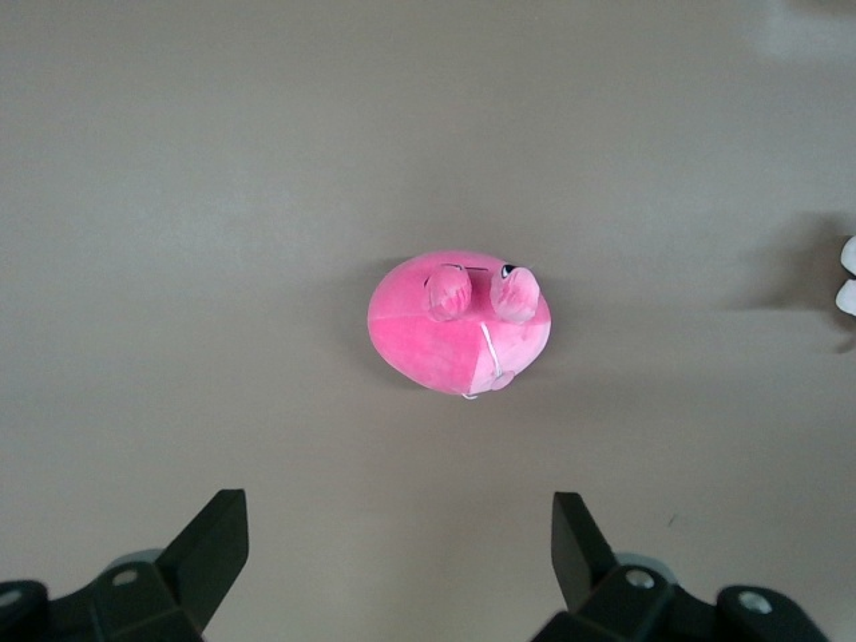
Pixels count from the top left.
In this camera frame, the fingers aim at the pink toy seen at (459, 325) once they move up.
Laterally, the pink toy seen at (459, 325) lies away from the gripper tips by 3 centimetres right.
